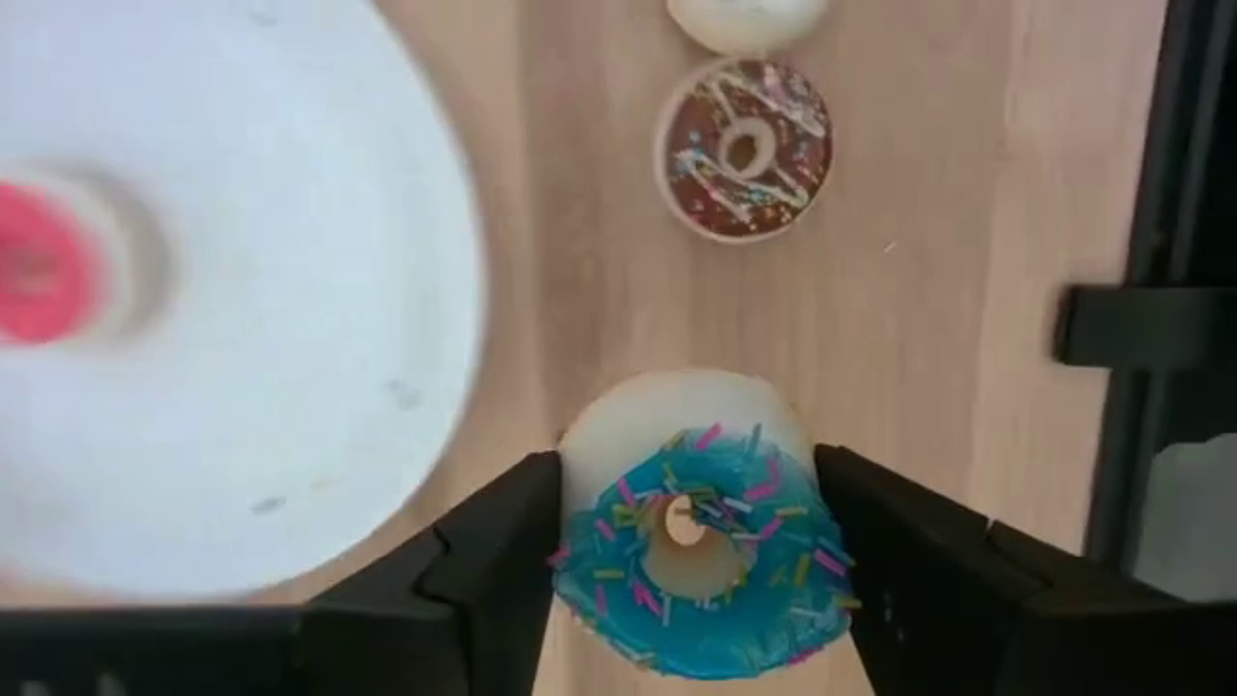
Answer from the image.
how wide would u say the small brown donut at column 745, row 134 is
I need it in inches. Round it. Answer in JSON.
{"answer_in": 2}
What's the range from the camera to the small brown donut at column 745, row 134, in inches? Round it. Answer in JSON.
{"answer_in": 7}
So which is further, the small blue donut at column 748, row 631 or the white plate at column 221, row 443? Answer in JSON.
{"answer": "white plate"}
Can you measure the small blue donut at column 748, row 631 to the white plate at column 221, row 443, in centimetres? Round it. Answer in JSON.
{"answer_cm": 17}
